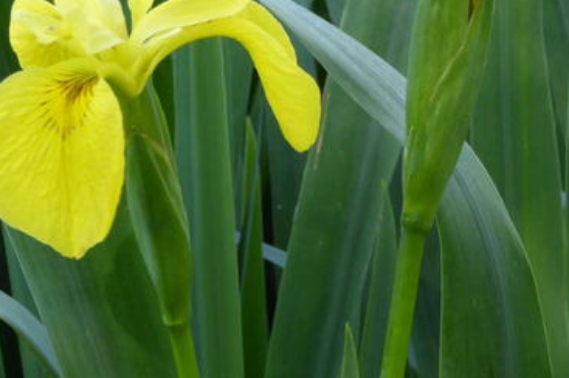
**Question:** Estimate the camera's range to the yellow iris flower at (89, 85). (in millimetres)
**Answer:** 378 millimeters

